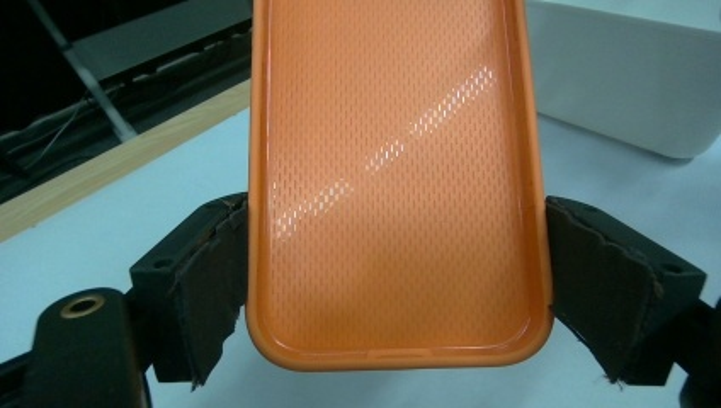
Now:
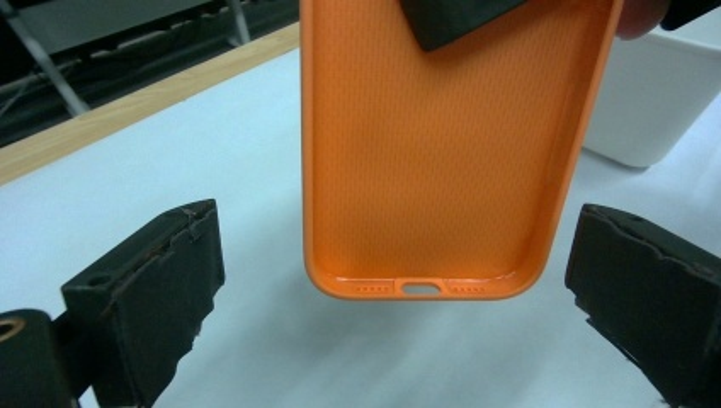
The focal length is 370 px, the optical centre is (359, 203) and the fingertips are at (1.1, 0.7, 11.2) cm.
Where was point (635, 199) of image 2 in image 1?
[676, 195]
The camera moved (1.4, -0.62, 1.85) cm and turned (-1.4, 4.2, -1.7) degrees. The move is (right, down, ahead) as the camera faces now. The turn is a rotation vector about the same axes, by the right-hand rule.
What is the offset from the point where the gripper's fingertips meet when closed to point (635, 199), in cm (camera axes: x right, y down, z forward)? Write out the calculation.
Same point in image 1: (676, 195)
Lens distortion: small
Without the rotation = (676, 195) rotated by (1.4, -4.2, 1.7) degrees = (632, 195)
Shift in y = 195 - 199 = -4 px, too small to triangulate
Depth by eye ≈ 25.2 cm
Right of the camera ≈ 19.0 cm
Down from the camera ≈ -0.3 cm
From the fingertips = (right, down, depth) - fingertips = (19.0, -0.3, 25.2) - (1.1, 0.7, 11.2) = (17.9, -1.0, 14.0) cm
If I closed now, would that point be between the fingertips? no
